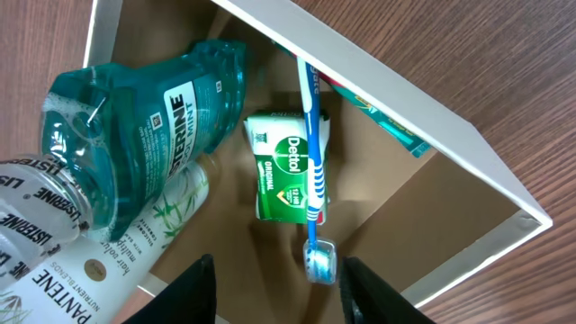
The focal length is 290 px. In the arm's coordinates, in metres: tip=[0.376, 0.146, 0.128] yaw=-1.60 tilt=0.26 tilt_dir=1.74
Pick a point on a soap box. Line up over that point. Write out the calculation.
Soap box: pixel (286, 178)
Going straight down, the gripper lands at: (330, 135)
Gap right in the image ≈ -0.028 m
Gap up in the image ≈ -0.033 m
Image right, in the arm's axes = (cos(yaw), sin(yaw)) = (cos(-1.60), sin(-1.60)) = (-0.029, -1.000)
Image up, in the arm's axes = (-sin(yaw), cos(yaw)) = (1.000, -0.029)
Move = gap right × image right + gap up × image up = -0.028 × (-0.029, -1.000) + (-0.033) × (1.000, -0.029) = (-0.032, 0.029) m
Goal = tip + move = (0.376, 0.146) + (-0.032, 0.029) = (0.344, 0.175) m
Length of the move = √((-0.032)² + 0.029²) = 0.043 m
Lined up already (within 0.02 m)? 0.043 ≥ 0.02, so no
